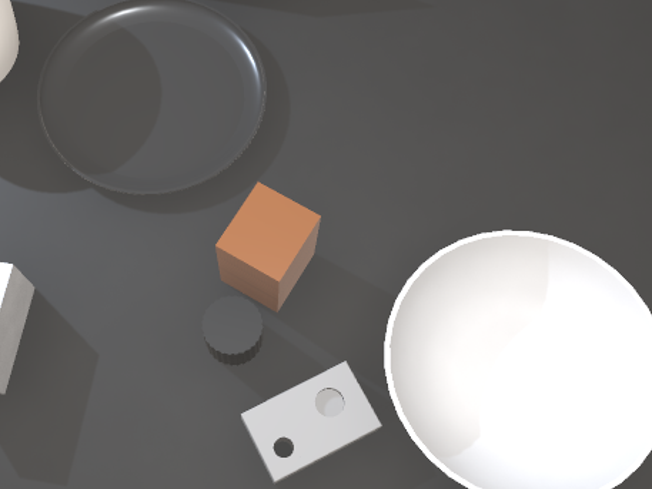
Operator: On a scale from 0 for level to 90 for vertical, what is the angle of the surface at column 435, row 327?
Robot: About 30 deg
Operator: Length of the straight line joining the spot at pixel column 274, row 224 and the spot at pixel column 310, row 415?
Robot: About 4 in
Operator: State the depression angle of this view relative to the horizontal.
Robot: About 67 deg
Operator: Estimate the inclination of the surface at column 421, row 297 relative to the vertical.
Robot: About 40 deg
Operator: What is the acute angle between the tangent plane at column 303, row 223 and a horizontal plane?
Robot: About 0 deg
